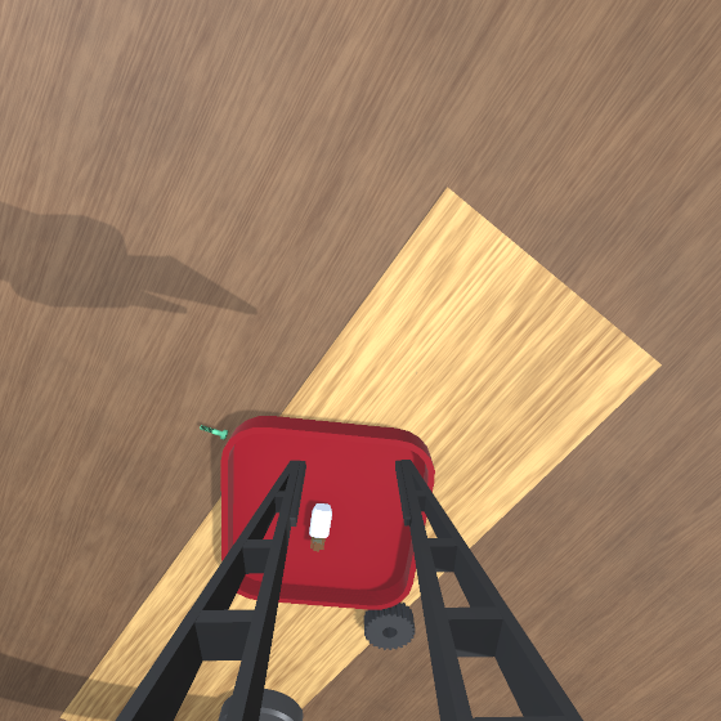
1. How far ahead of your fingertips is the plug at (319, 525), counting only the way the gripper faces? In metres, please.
0.112 m
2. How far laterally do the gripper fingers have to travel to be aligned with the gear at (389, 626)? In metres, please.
Right: 0.033 m
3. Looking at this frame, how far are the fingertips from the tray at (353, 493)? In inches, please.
6.9 in
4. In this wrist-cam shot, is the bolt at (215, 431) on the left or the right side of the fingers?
Left
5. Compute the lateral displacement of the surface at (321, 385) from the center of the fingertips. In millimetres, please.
Left: 23 mm
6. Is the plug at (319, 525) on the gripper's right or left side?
Left
